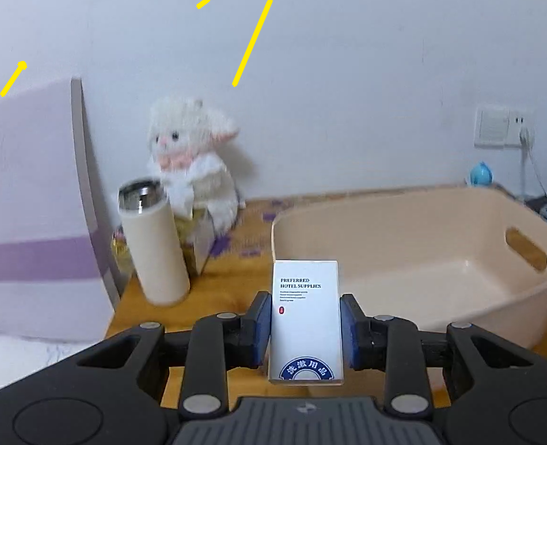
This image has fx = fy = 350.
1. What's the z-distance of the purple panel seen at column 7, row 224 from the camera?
Roughly 0.591 m.
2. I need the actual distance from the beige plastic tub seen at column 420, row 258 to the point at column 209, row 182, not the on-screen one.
Roughly 0.327 m.
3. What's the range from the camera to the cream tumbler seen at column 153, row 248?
Roughly 0.397 m.
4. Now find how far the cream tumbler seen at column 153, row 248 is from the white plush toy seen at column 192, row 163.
Roughly 0.183 m.
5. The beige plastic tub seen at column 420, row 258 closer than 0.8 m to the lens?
Yes.
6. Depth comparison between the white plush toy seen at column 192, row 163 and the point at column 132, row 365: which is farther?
The white plush toy seen at column 192, row 163.
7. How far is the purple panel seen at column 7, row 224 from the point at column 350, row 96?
Roughly 0.738 m.
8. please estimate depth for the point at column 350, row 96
Roughly 0.605 m.
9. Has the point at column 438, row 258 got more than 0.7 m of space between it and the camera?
No.
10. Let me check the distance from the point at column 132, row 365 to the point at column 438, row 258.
Roughly 0.444 m.
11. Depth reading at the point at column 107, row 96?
Roughly 0.583 m.
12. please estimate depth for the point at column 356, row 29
Roughly 0.545 m.
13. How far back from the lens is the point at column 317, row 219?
Roughly 0.391 m.
